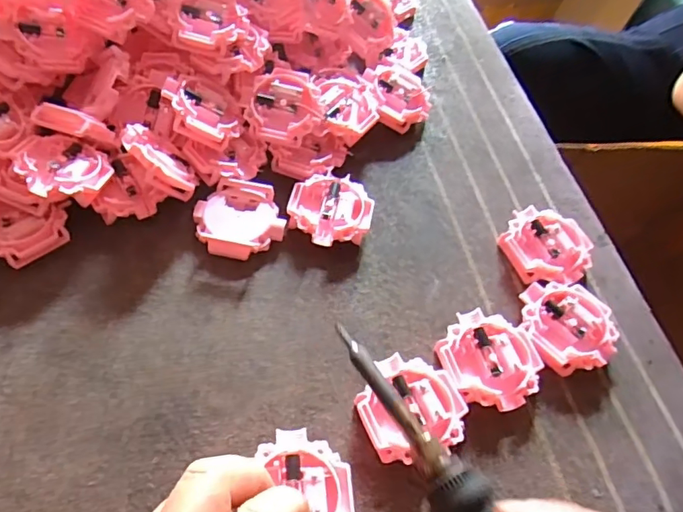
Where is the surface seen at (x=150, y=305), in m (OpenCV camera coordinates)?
(-0.109, 0.028, 0.288)

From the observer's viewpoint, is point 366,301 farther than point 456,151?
No

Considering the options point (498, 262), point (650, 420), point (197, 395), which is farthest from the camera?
point (498, 262)

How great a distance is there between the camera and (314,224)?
1.047 ft

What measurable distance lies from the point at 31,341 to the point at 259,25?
25.7cm

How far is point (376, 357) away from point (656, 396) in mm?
159

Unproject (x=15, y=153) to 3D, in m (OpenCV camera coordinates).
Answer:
(-0.188, -0.059, 0.284)

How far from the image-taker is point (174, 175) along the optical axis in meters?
0.30

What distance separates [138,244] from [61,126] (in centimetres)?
8.7

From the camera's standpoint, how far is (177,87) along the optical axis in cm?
32.1

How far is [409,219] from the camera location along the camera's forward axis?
34.7 centimetres

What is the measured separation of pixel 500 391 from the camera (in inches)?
10.79

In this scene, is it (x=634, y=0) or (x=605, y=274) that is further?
(x=634, y=0)

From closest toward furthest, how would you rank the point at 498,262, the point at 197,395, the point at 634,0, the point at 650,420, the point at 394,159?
the point at 197,395, the point at 650,420, the point at 498,262, the point at 394,159, the point at 634,0

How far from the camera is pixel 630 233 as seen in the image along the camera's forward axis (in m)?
0.93

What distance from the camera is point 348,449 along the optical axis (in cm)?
26.2

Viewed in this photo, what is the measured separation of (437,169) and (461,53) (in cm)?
14.2

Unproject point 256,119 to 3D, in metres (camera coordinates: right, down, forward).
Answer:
(-0.056, -0.090, 0.337)

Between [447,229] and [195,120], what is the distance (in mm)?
176

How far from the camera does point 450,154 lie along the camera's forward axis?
385mm

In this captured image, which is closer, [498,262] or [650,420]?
[650,420]

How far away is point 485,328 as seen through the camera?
298 millimetres

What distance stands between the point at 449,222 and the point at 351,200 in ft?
0.23
